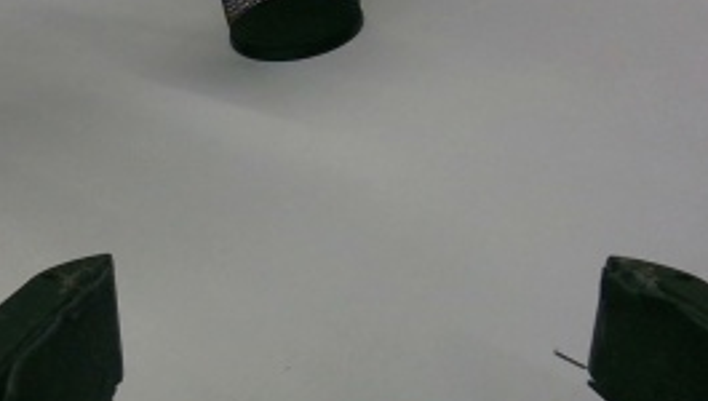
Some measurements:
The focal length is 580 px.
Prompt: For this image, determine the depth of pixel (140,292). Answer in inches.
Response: Around 8 in.

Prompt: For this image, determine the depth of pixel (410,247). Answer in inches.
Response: Around 9 in.

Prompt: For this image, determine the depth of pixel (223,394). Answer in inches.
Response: Around 7 in.

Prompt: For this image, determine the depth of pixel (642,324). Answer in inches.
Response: Around 3 in.

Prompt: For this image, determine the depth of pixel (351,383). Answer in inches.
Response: Around 7 in.

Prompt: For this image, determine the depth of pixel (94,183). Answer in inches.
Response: Around 11 in.

